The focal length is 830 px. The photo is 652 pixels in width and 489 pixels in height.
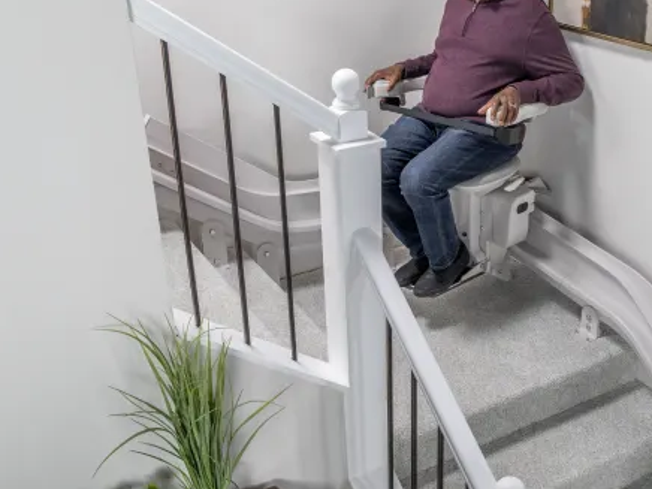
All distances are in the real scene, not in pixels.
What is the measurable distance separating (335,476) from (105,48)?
1.19 meters

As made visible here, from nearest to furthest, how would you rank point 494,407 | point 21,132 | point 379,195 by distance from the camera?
point 21,132 → point 379,195 → point 494,407

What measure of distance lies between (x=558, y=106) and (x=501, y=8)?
42cm

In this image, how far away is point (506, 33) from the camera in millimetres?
2358

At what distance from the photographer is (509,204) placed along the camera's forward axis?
8.26 feet

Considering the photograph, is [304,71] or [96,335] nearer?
[96,335]

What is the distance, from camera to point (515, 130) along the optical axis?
89.1 inches

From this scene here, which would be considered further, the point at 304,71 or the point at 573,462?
the point at 304,71

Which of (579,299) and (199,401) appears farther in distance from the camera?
(579,299)

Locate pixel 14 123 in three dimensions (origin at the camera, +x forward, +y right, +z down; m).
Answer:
(1.52, -0.54, -0.21)

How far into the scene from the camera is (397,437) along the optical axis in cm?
227

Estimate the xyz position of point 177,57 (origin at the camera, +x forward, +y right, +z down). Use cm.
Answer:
(267, -47, -59)

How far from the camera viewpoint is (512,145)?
2.38 metres

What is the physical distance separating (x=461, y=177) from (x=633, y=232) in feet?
1.86

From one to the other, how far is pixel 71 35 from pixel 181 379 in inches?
27.2

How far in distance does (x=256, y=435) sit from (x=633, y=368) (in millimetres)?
1280

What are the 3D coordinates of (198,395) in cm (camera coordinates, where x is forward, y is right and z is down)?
(175, -26, 31)

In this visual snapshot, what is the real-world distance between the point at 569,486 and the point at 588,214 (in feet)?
2.85

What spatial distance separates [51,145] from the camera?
61.7 inches

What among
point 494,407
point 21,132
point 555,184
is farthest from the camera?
point 555,184

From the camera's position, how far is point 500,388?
7.70 ft

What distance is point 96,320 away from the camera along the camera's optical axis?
5.69 feet

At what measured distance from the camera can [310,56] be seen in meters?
2.80
